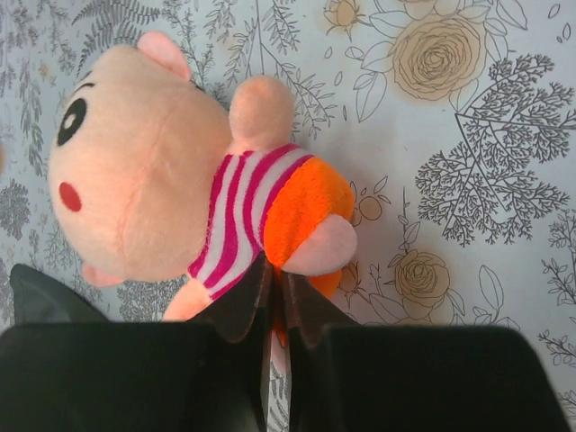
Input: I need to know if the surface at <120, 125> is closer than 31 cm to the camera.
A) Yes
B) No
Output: A)
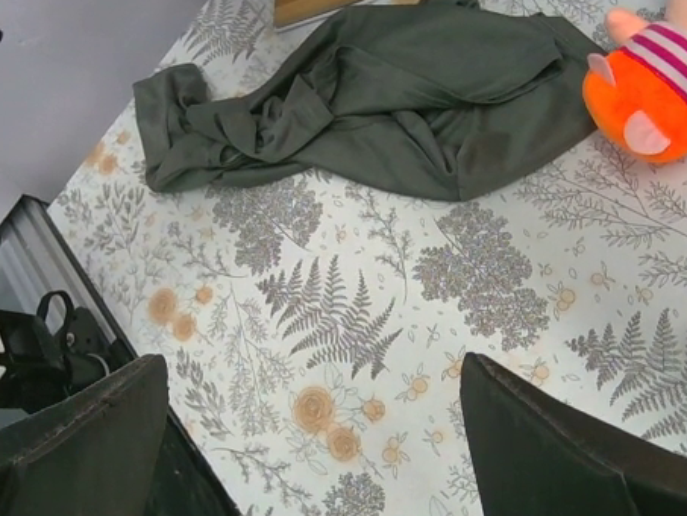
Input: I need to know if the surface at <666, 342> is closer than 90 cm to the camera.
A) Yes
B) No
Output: A)
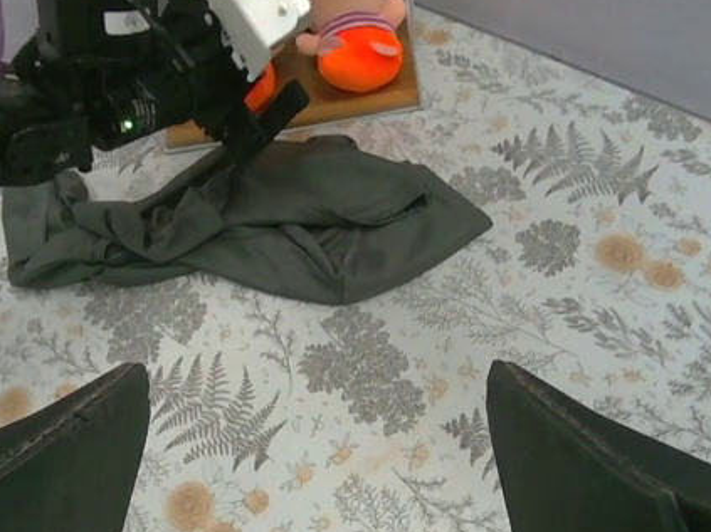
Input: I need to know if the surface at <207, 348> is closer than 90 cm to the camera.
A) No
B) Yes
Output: B)
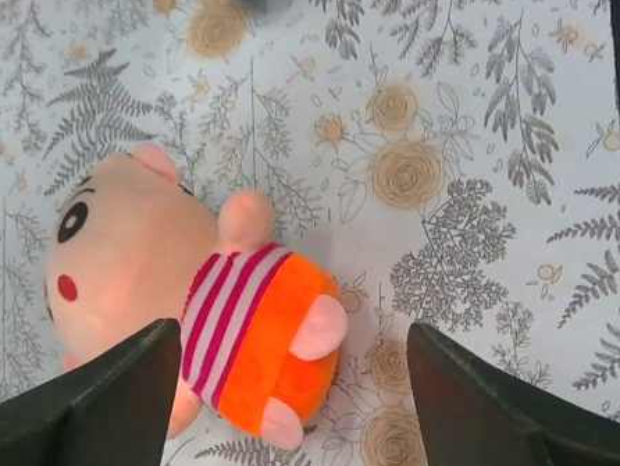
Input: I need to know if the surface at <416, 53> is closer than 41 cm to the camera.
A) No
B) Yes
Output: B)
